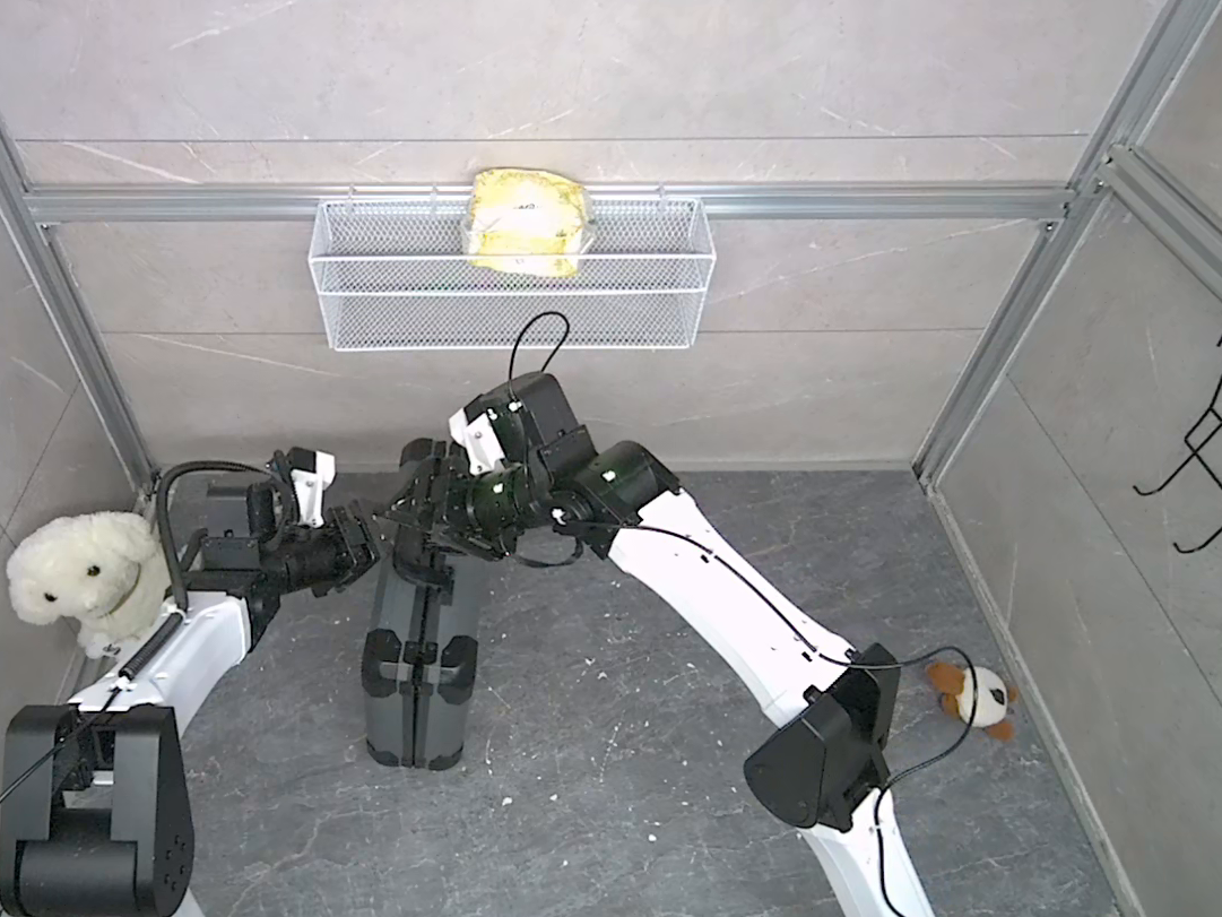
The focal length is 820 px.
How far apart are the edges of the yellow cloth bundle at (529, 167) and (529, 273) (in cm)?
10.6
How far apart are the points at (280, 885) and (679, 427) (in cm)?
80.0
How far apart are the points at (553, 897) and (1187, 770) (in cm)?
65.1
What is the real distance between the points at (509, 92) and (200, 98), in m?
0.323
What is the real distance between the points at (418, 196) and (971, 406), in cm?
80.5
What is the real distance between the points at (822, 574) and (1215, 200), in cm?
55.4
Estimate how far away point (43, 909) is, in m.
0.475
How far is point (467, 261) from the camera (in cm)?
91.6
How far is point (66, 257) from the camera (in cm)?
100.8
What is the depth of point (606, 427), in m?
1.210
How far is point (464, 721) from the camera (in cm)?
94.9
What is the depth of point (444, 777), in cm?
92.9
